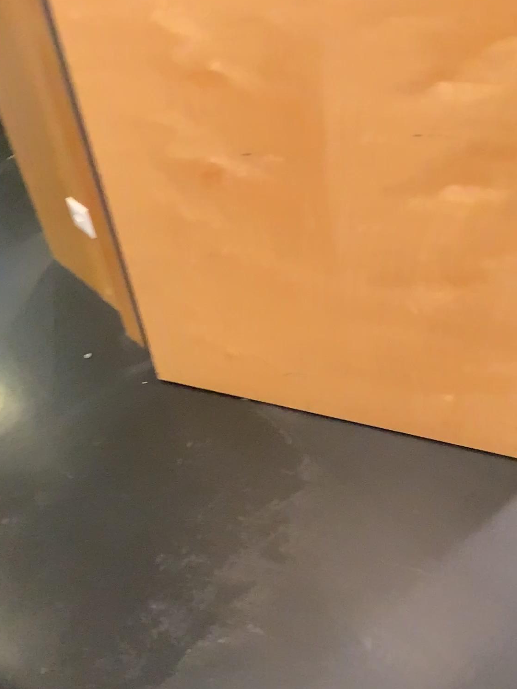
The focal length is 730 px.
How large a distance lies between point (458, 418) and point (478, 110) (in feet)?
2.29

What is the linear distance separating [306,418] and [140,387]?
1.44 ft

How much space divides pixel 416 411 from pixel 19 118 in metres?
1.23

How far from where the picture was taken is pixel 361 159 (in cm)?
122

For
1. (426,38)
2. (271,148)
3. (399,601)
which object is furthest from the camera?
(399,601)

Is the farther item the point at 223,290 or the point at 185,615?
the point at 223,290

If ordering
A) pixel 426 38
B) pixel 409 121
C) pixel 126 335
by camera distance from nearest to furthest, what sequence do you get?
1. pixel 426 38
2. pixel 409 121
3. pixel 126 335

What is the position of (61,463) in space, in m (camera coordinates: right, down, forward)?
(-0.46, 0.28, 1.70)

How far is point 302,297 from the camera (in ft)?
4.88

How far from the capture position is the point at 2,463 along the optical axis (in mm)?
1719

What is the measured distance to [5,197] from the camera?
102 inches

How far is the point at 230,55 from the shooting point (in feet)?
3.85

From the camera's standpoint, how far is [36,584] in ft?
4.83

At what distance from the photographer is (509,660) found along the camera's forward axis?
4.21 feet

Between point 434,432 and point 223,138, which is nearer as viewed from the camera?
point 223,138

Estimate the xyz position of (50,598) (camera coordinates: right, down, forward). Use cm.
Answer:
(-42, 51, 145)

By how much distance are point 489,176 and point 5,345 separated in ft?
4.57

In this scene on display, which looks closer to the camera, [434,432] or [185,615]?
[185,615]

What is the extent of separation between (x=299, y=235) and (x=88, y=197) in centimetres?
61

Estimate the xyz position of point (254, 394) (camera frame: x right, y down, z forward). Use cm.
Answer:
(-1, 12, 176)

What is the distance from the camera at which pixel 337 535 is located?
4.91ft

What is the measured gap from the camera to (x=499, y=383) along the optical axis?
1464mm

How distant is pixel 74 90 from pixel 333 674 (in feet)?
3.76
